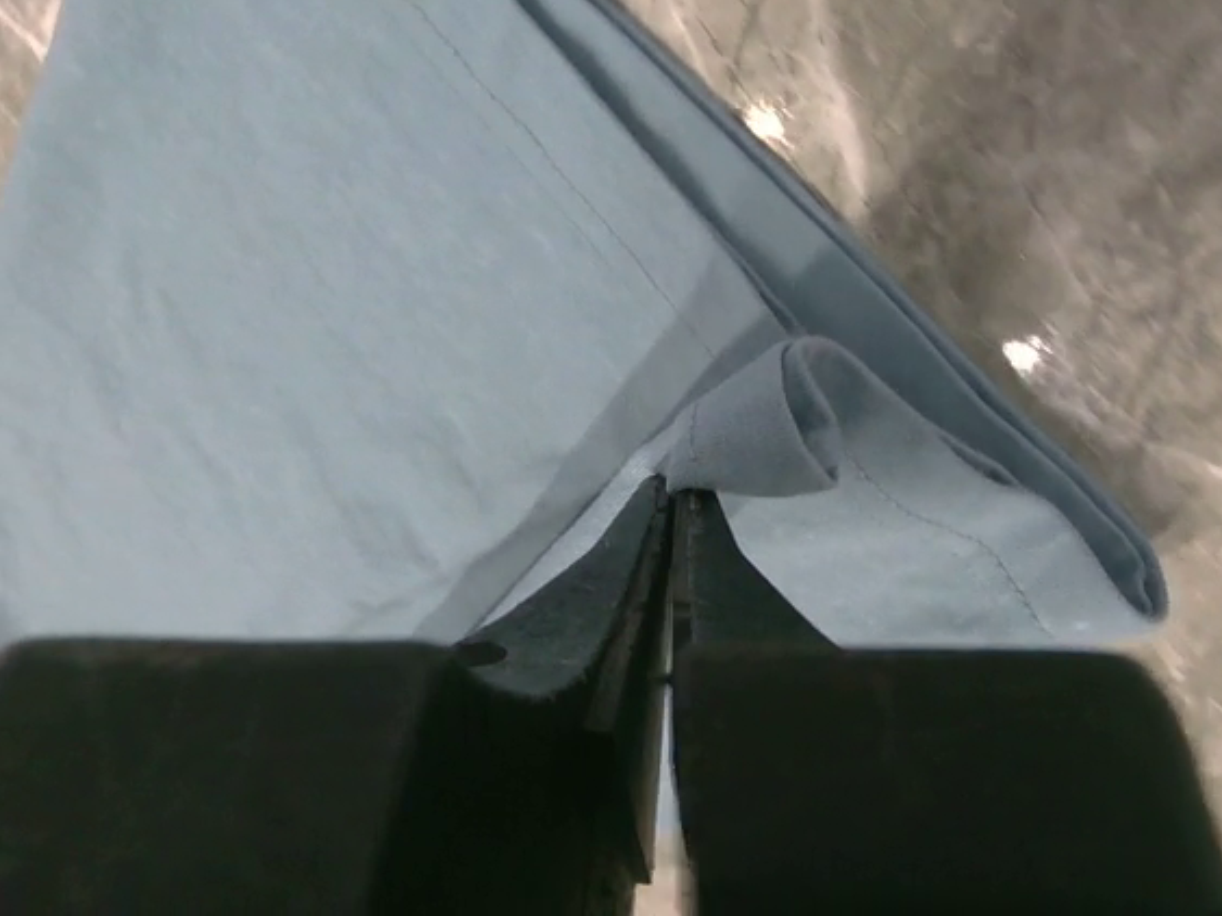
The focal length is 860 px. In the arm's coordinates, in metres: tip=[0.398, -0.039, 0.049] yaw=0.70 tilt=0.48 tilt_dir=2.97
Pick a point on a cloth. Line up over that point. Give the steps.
Cloth: at (389, 259)
Spot straight below the gripper: (738, 399)
Error right in the picture ≈ -0.079 m
Error up in the picture ≈ 0.022 m
Picture right, in the arm's axes = (cos(yaw), sin(yaw)) = (cos(0.70), sin(0.70)) = (0.765, 0.644)
Picture up, in the arm's axes = (-sin(yaw), cos(yaw)) = (-0.644, 0.765)
Move = error right × picture right + error up × picture up = -0.079 × (0.765, 0.644) + 0.022 × (-0.644, 0.765) = (-0.075, -0.034) m
Target = tip + move = (0.398, -0.039) + (-0.075, -0.034) = (0.323, -0.073) m
Distance to move = √((-0.075)² + (-0.034)²) = 0.082 m
Already lined up (within 0.02 m)? 0.082 ≥ 0.02, so no
